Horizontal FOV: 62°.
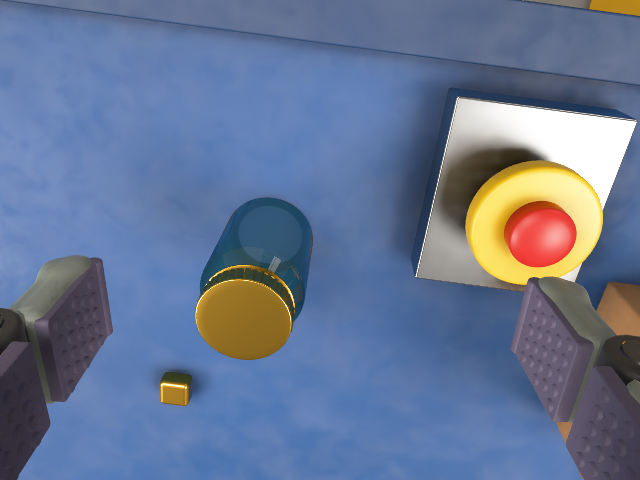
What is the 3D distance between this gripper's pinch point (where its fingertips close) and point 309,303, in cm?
36.0

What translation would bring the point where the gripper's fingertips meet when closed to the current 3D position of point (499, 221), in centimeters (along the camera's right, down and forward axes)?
(12.4, -2.9, 22.6)

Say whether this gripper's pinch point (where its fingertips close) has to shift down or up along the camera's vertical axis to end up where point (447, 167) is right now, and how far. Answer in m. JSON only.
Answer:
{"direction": "up", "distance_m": 0.070}

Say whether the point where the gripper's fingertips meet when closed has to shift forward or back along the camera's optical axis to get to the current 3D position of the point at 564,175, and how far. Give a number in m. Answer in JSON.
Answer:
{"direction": "forward", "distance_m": 0.209}

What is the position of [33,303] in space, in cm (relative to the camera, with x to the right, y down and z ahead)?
(-6.0, 1.3, 11.2)

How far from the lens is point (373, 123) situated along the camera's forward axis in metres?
0.420

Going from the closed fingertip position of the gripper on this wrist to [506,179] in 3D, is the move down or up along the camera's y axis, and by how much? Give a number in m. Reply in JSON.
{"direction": "up", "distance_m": 0.056}

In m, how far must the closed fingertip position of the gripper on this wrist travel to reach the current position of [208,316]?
0.225

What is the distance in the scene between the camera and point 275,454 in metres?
0.584

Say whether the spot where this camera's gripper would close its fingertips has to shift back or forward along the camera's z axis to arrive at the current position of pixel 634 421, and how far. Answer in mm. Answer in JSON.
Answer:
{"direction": "back", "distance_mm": 48}

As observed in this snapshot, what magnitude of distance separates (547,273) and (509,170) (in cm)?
8.2

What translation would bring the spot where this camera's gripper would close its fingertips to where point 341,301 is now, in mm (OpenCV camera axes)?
(21, 41, 355)

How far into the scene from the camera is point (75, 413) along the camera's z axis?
57.3 cm

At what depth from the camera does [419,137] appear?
1.388 ft

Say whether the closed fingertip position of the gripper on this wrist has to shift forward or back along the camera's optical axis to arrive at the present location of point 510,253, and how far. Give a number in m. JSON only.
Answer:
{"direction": "forward", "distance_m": 0.236}

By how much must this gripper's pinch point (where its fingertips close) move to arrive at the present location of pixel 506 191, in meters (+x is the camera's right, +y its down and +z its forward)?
(0.126, -0.049, 0.216)

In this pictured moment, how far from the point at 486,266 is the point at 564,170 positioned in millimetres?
83

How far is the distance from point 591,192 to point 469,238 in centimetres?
8.4

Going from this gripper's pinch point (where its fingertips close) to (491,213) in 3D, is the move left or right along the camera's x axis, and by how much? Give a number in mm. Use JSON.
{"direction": "right", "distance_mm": 118}

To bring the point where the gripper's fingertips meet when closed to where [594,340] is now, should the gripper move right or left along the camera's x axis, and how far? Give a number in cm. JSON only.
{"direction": "right", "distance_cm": 5.8}
